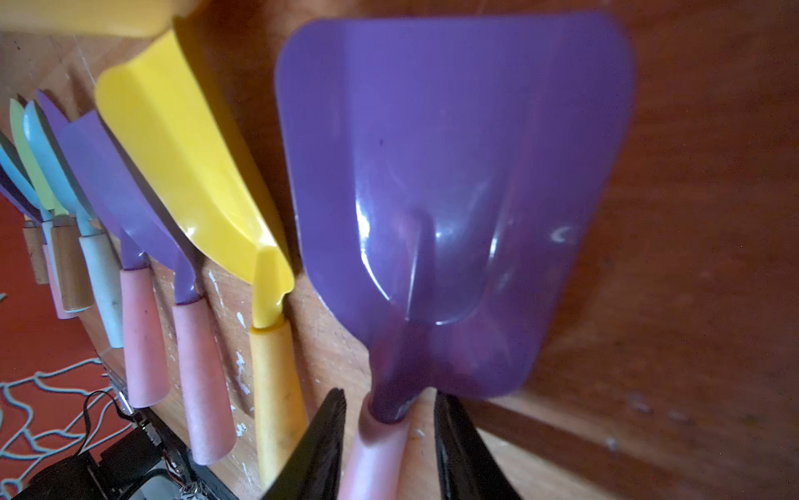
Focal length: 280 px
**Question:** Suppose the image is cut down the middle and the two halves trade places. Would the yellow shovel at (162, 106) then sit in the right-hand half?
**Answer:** Yes.

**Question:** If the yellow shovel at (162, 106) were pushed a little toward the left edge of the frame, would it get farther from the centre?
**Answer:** Yes.

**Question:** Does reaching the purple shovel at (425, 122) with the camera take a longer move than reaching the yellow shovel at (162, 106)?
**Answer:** No.

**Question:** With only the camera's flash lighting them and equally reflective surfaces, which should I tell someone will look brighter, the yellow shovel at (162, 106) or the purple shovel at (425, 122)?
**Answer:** The purple shovel.

